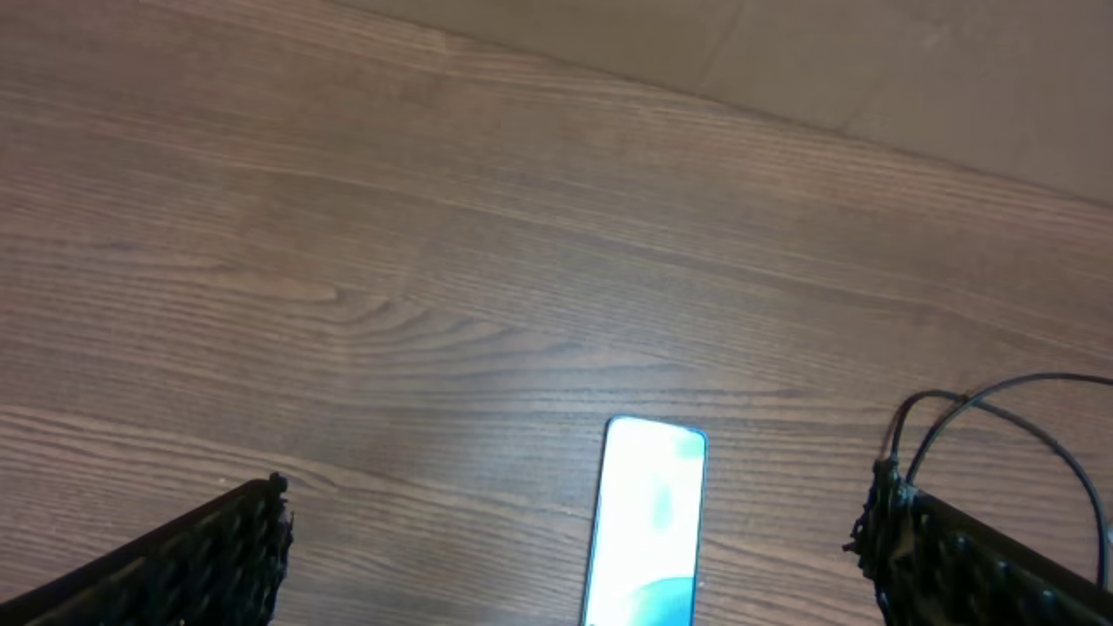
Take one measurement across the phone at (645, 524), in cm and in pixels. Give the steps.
True span ≈ 7.5 cm
Edges: (596, 519), (700, 531)
Span in pixels = √((700 − 596)² + (531 − 519)²) = 105 px
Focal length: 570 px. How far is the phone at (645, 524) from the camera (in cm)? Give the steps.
Depth = focal length × true span / span in pixels = 570 × 7.5 / 105 = 40.7 cm
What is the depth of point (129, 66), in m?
0.450
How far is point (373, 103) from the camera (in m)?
0.472
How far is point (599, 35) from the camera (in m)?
0.480
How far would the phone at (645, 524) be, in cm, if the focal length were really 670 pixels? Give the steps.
Depth = focal length × true span / span in pixels = 670 × 7.5 / 105 = 47.9 cm
